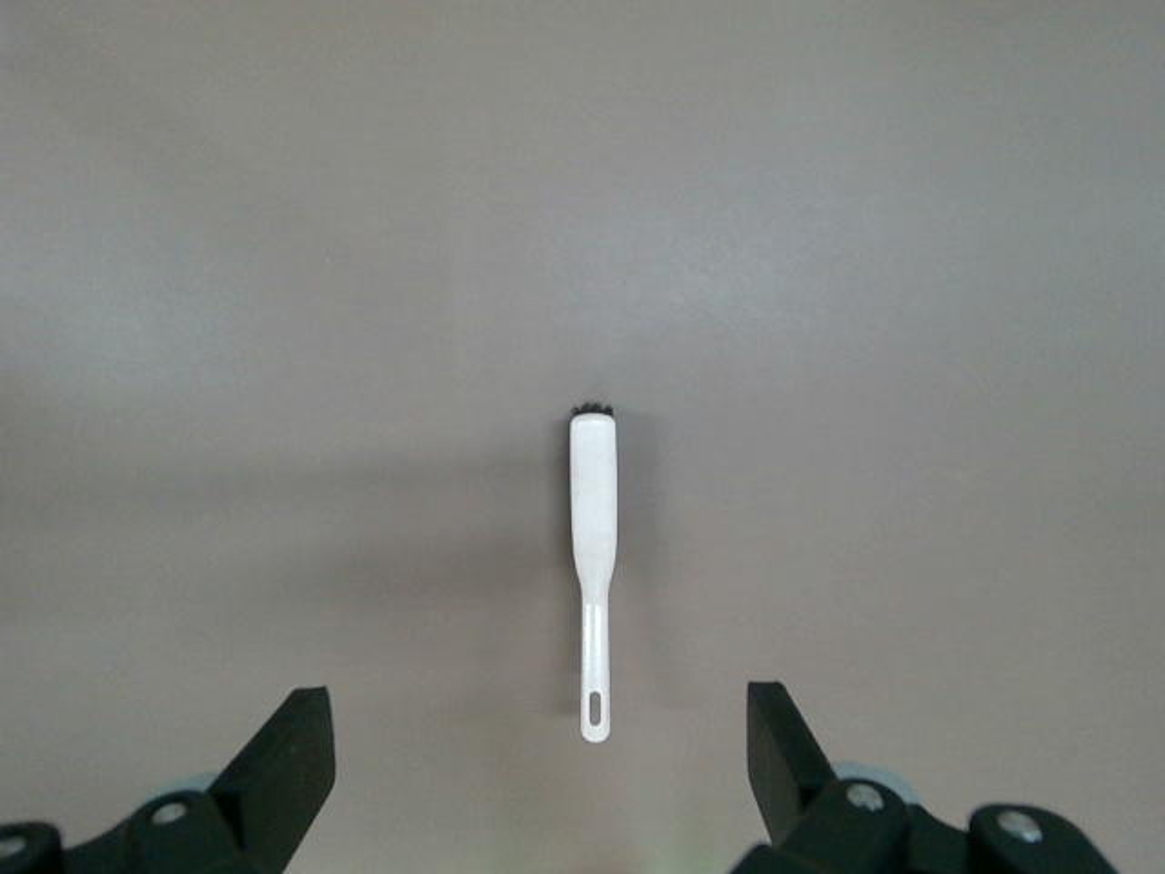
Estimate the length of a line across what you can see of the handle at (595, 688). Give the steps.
True size ≈ 11.7 cm
Edge pixels: (595, 599), (595, 741)
Apparent size = 741 − 599 = 142 px
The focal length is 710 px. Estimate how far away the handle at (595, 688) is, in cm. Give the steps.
Distance = focal length × true size ÷ apparent size = 710 × 11.7 ÷ 142 = 58.5 cm
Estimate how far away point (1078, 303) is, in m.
0.61
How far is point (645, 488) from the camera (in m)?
0.65
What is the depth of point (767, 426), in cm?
63.5
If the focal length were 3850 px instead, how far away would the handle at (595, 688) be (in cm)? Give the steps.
Distance = focal length × true size ÷ apparent size = 3850 × 11.7 ÷ 142 = 317.2 cm
